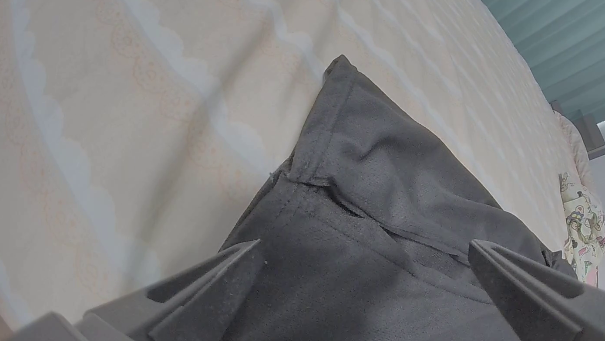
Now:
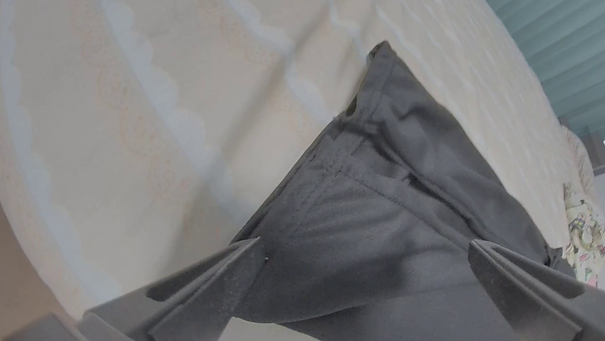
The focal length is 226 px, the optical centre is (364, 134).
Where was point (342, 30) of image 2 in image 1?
[290, 46]
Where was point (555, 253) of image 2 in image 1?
[554, 257]
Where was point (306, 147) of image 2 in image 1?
[241, 212]
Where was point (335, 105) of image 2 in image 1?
[278, 150]
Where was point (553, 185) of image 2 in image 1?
[549, 179]
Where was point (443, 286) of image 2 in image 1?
[421, 337]
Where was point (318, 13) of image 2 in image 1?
[258, 29]
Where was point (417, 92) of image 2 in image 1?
[384, 117]
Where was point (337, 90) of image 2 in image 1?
[281, 129]
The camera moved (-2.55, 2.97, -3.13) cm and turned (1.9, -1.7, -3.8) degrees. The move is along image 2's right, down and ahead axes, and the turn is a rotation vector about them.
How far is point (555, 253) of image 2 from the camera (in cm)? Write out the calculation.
Match in image 1: (554, 257)
Lens distortion: too large to triangulate
Depth ≈ 30.8 cm
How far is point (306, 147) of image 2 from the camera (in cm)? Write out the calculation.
Match in image 1: (241, 212)
Lens distortion: too large to triangulate
Depth ≈ 13.1 cm
